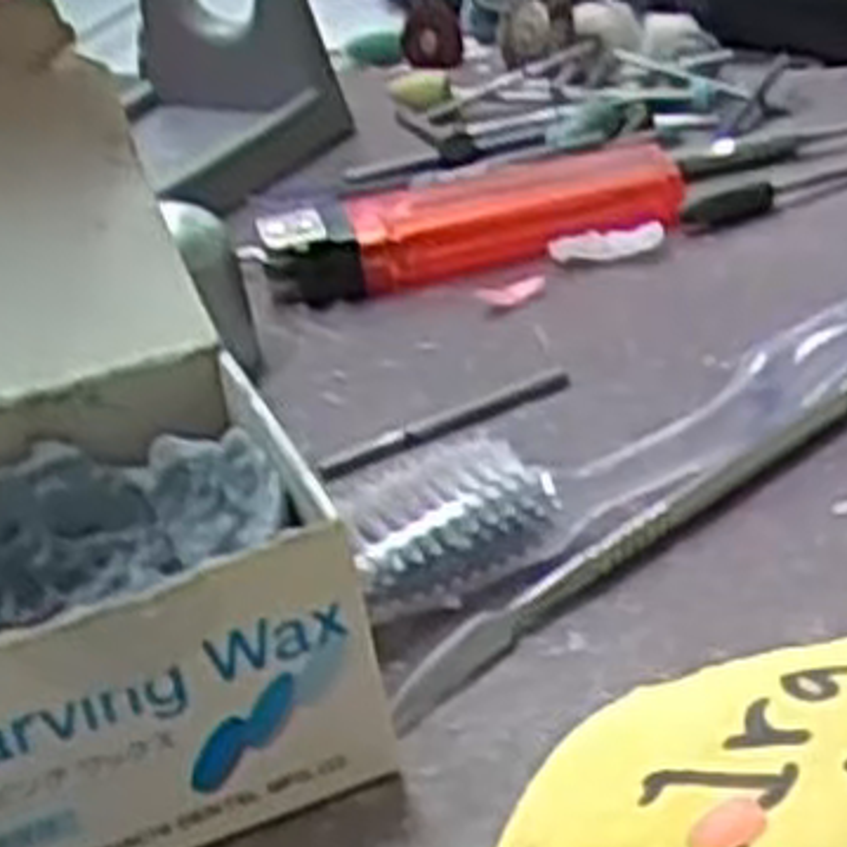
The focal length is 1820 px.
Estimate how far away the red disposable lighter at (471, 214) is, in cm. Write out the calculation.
Edges: (262, 267), (685, 181)
Physical size ≈ 8.2 cm
Apparent size = √((685 - 262)² + (267 - 181)²) = 432 px
Depth = focal length × physical size / apparent size = 1820 × 8.2 / 432 = 34.5 cm
